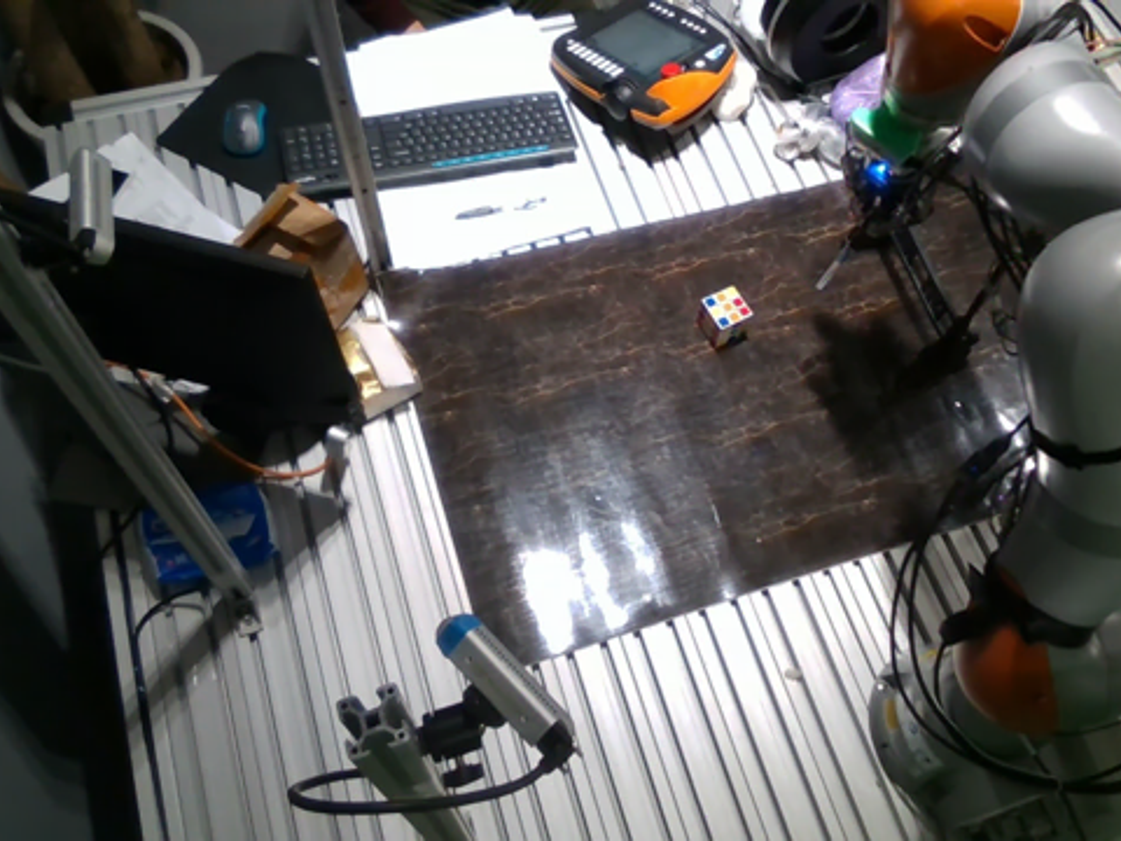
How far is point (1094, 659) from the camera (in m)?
0.938
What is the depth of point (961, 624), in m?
0.992
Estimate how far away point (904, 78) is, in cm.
108.2
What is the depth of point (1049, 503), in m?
0.901
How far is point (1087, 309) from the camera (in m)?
0.758
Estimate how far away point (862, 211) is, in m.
1.370
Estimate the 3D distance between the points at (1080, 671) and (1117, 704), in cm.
5.9
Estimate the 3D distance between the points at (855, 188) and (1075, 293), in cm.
61.9
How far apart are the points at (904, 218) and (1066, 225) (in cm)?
42.6
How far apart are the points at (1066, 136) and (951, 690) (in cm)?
50.8
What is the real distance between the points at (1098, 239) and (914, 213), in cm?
53.0
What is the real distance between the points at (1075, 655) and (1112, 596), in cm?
6.6
